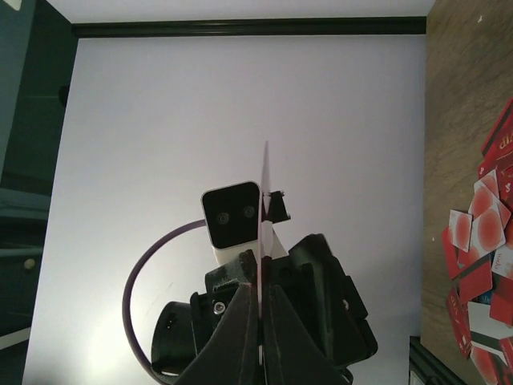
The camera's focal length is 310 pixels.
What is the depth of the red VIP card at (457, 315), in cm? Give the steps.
Actual size ≈ 9.2 cm
Endpoints: (450, 290), (469, 353)
Size in the image = sqrt((469 - 450)^2 + (353 - 290)^2) = 66 px
Distance from the camera = focal length * actual size / size in the image = 310 * 9.2 / 66 = 43.2 cm
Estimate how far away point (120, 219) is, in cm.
81.2
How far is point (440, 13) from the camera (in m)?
0.623
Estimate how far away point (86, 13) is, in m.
0.830
